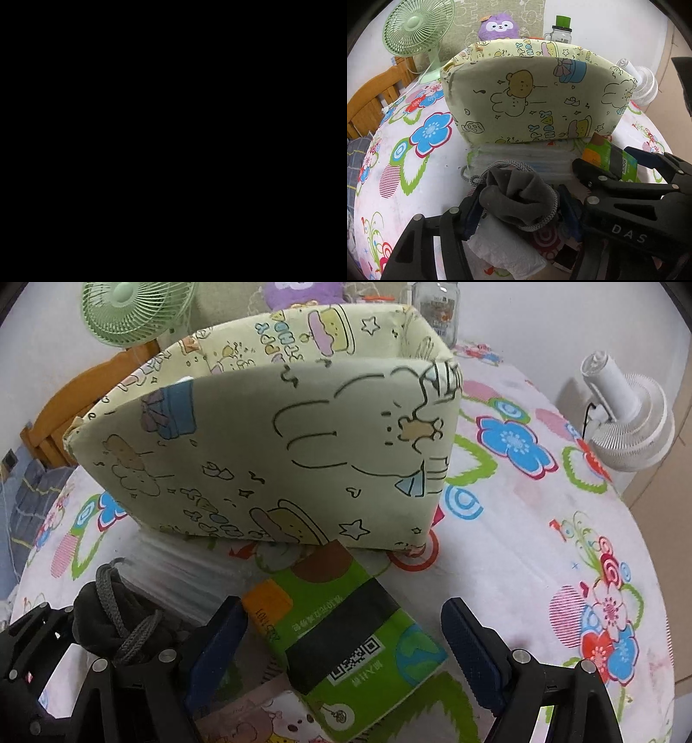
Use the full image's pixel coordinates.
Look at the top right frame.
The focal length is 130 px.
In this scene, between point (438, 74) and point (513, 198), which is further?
point (438, 74)

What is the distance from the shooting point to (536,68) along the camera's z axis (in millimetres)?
78

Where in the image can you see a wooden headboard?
(370, 101)

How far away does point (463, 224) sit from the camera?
0.06 meters

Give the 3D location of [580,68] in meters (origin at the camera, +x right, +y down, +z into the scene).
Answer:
(0.045, -0.062, 0.080)

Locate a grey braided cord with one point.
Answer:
(551,216)

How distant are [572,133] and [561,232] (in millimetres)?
106

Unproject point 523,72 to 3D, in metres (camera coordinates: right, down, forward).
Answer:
(0.001, -0.053, 0.079)

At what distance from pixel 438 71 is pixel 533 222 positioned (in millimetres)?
441

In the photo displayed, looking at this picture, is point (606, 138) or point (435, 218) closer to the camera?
point (435, 218)

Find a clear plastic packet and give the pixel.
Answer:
(530, 159)

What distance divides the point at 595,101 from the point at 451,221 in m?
0.15

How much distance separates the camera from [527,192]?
0.252 feet

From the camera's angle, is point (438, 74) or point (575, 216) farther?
point (438, 74)

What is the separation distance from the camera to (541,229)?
0.10 meters

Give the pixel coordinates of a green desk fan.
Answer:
[416, 28]

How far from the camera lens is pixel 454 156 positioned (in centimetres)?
14.2

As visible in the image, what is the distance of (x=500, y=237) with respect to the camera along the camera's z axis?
0.291 feet

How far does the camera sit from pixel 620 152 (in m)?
0.12

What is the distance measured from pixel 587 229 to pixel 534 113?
0.321 ft

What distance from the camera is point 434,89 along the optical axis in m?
0.25
